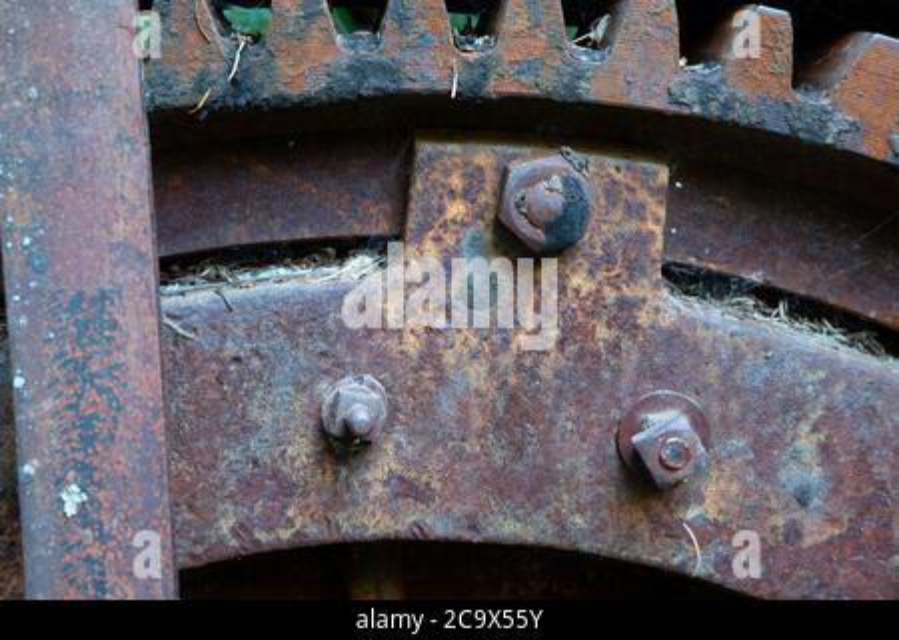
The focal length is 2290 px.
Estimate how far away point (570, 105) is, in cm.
84.5
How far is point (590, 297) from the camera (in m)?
0.852
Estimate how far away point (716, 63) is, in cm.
85.6
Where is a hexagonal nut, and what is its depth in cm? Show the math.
Pixel: (546, 203)
Opposite edges: (528, 161), (564, 249)
Apparent size = √((564 − 528)² + (249 − 161)²) = 95 px
True size ≈ 3.5 cm
Distance = focal length × true size / apparent size = 2290 × 3.5 / 95 = 84.4 cm
